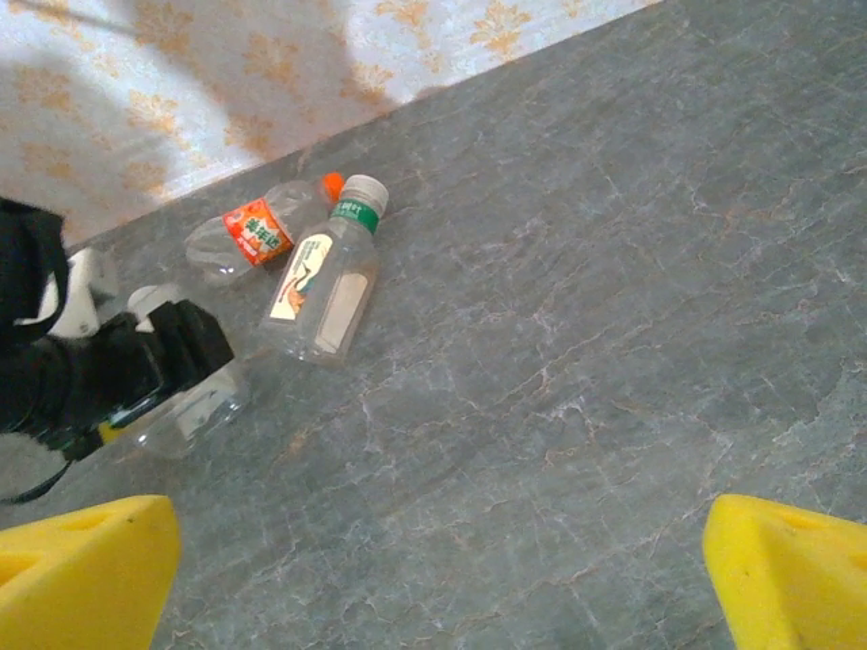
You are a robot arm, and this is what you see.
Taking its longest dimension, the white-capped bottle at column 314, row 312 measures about 0.16 m.
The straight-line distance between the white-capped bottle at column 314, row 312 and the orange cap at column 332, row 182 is 0.15 m.
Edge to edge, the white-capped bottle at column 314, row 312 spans 0.07 m.
